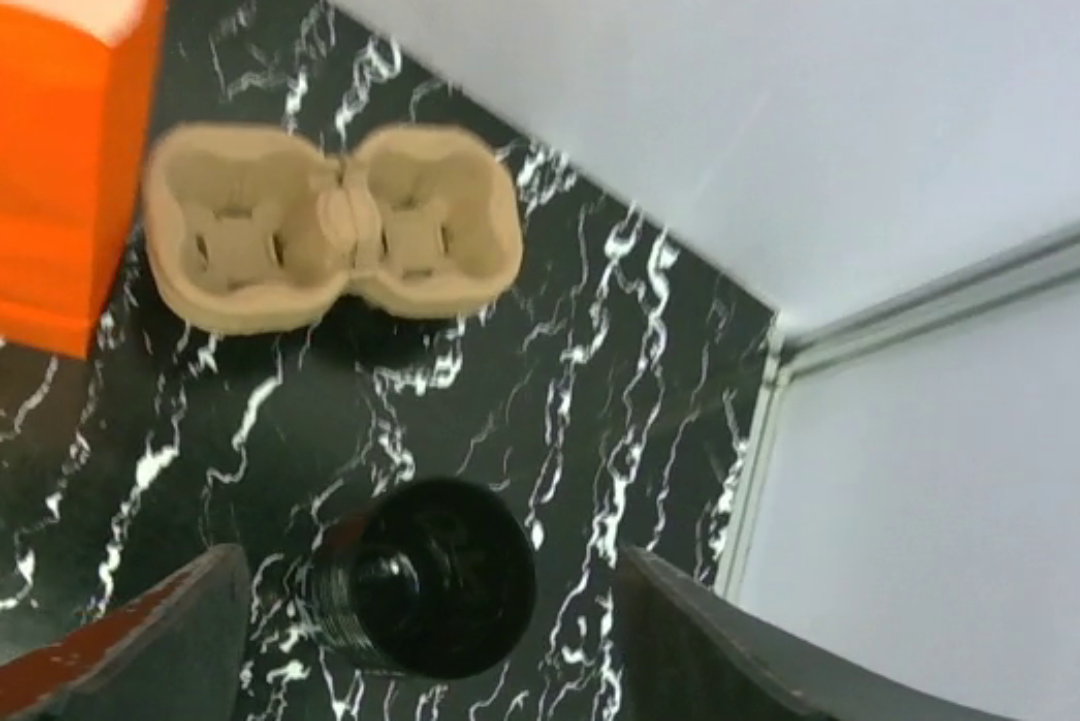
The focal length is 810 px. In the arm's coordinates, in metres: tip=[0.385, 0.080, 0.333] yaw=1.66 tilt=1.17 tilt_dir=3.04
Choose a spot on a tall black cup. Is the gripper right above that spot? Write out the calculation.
Tall black cup: at (422, 579)
Where the gripper would land: (192, 639)
Error right in the image: about 0.109 m
Error up in the image: about 0.030 m
Image right, in the arm's axes = (cos(yaw), sin(yaw)) = (cos(1.66), sin(1.66)) = (-0.089, 0.996)
Image up, in the arm's axes = (-sin(yaw), cos(yaw)) = (-0.996, -0.089)
Move = error right * image right + error up * image up = 0.109 * (-0.089, 0.996) + 0.030 * (-0.996, -0.089) = (-0.040, 0.106) m
Target = tip + move = (0.385, 0.080) + (-0.040, 0.106) = (0.345, 0.186) m
Length of the move = sqrt((-0.040)^2 + 0.106^2) = 0.113 m
Lined up (within 0.02 m)? 0.113 >= 0.02, so no
